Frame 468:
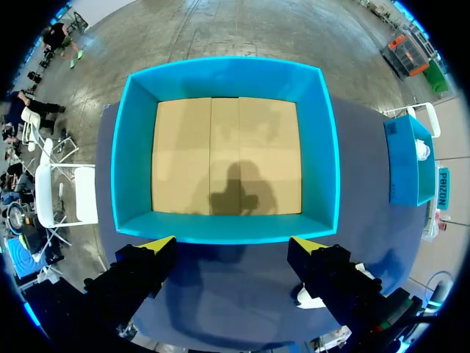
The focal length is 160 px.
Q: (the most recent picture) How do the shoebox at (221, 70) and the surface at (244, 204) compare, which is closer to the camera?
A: The shoebox at (221, 70).
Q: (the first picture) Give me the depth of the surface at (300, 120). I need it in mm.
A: About 327 mm.
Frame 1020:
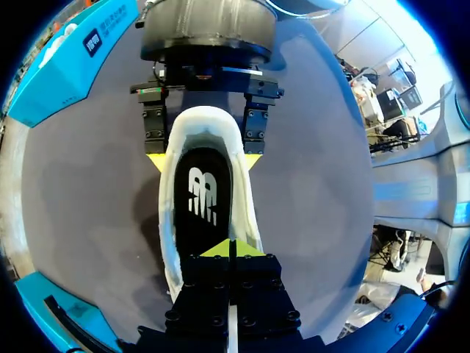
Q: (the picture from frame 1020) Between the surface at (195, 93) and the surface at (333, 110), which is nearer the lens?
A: The surface at (195, 93).
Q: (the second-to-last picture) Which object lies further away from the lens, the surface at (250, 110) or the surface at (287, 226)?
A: The surface at (250, 110).
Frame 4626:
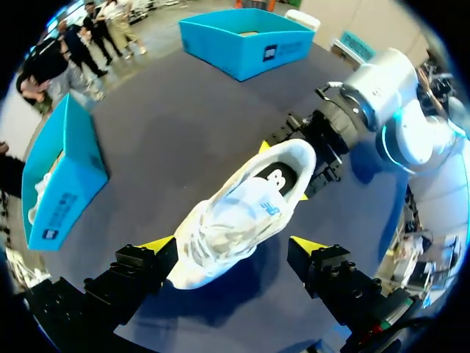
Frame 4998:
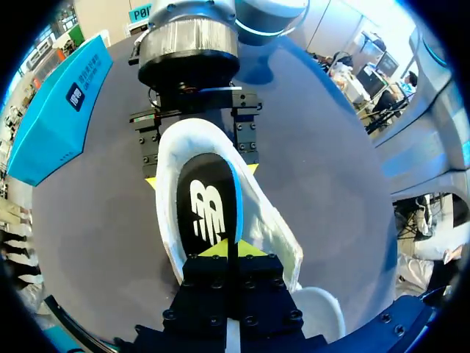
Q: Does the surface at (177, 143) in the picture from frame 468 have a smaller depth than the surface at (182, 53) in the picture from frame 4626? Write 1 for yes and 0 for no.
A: 1
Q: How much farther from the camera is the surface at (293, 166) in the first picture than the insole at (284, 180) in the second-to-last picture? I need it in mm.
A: 95 mm.
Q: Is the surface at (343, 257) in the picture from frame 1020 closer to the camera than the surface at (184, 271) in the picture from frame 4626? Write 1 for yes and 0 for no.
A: 0
